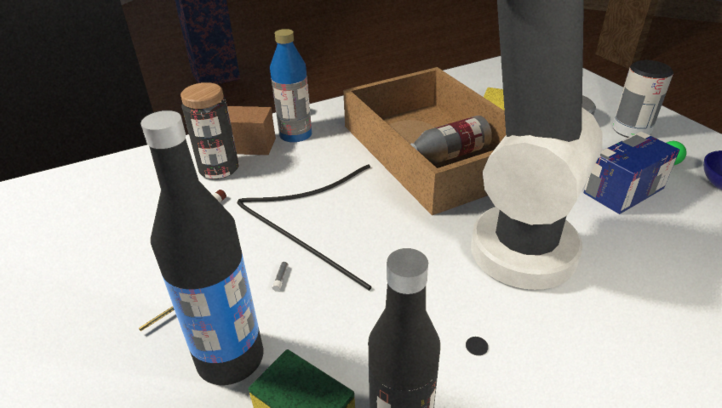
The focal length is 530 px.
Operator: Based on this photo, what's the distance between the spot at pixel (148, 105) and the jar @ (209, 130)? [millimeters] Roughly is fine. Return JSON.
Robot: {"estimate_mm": 868}
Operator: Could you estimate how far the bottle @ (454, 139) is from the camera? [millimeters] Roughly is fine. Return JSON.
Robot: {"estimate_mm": 857}
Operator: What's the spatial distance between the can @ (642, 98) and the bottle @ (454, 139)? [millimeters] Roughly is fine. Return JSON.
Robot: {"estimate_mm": 331}
